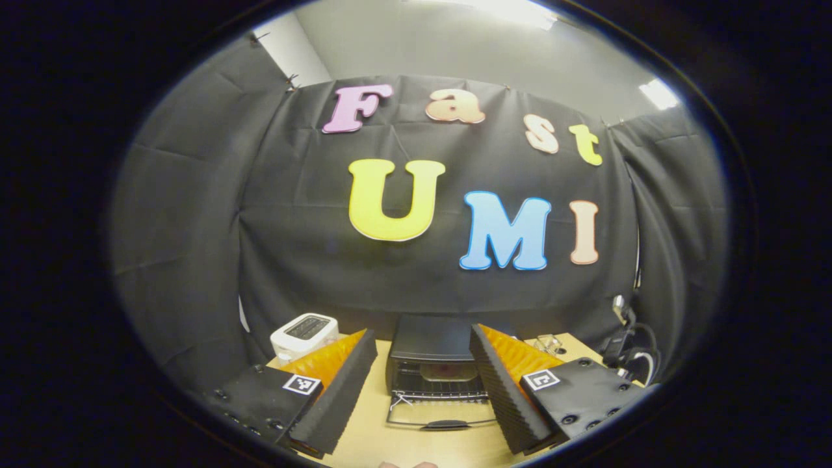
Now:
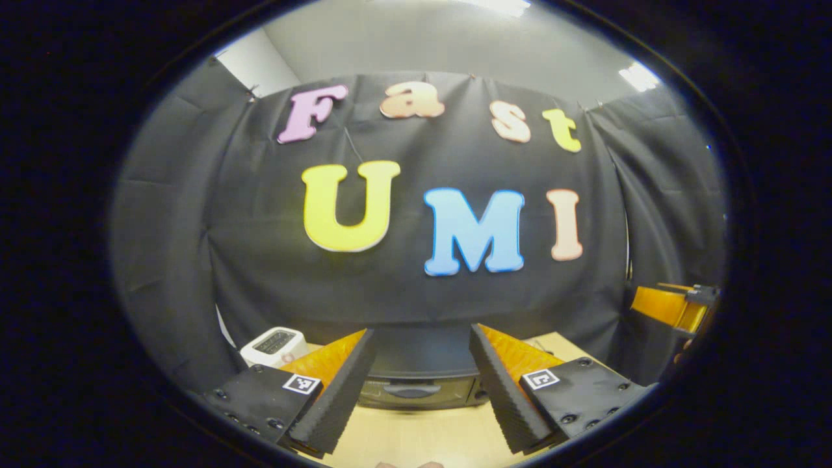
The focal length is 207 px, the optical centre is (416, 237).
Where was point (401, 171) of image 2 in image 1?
[446, 171]
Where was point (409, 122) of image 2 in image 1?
[453, 126]
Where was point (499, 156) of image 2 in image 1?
[531, 165]
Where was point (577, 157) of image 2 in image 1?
[598, 171]
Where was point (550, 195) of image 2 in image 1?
[573, 204]
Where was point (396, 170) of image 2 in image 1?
[442, 170]
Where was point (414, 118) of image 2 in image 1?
[457, 123]
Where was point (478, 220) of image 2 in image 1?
[510, 222]
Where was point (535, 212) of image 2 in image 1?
[560, 219]
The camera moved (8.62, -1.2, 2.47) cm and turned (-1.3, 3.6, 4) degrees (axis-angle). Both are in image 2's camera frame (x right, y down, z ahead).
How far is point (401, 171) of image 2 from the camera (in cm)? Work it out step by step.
In image 1: (446, 171)
Lens distortion: too large to triangulate
Depth ≈ 73.9 cm
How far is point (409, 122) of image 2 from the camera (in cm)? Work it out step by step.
In image 1: (453, 126)
Lens distortion: too large to triangulate
Depth ≈ 74.4 cm
